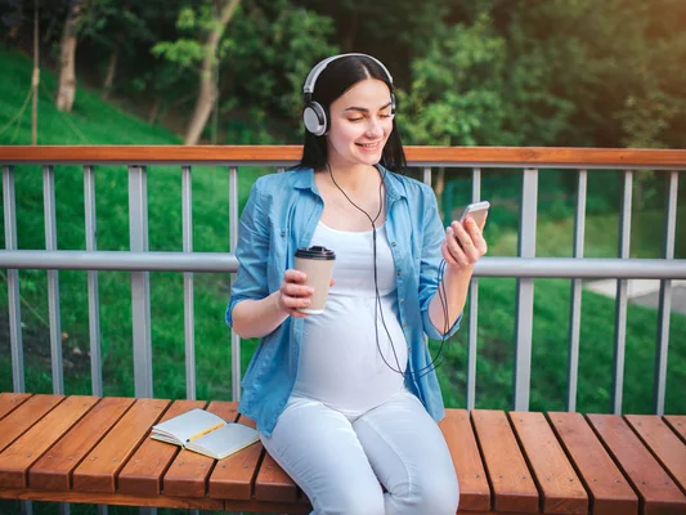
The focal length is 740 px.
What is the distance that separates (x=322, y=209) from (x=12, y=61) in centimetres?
995

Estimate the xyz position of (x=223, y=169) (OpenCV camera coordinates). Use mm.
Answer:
(-1761, -1298, 10883)

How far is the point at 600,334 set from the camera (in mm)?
8231

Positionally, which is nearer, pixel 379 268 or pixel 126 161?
pixel 379 268

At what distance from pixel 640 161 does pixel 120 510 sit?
262 centimetres

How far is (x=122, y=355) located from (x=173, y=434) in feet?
12.4

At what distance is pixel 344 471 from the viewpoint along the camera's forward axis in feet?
5.40

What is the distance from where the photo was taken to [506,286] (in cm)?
925

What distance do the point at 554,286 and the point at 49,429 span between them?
895 cm

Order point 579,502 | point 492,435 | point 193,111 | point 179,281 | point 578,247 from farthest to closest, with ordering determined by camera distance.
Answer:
1. point 193,111
2. point 179,281
3. point 578,247
4. point 492,435
5. point 579,502

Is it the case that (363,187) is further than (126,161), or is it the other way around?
(126,161)

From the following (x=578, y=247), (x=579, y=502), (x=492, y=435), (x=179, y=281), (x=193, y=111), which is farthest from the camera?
(x=193, y=111)

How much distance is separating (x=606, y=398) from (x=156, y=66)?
9858 mm

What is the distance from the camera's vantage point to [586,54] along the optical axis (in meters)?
15.4

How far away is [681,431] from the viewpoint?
7.01 feet

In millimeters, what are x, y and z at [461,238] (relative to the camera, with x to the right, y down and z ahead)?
(266, -42, 1663)

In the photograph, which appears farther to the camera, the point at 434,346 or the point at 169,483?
the point at 434,346

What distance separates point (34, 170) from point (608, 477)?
269 inches

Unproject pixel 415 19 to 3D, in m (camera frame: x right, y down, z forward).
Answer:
(1.35, -4.44, 13.84)

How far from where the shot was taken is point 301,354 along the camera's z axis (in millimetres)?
1882

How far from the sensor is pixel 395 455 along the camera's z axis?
173cm

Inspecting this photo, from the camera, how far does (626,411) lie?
20.5 feet

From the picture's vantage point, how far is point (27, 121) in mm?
9311
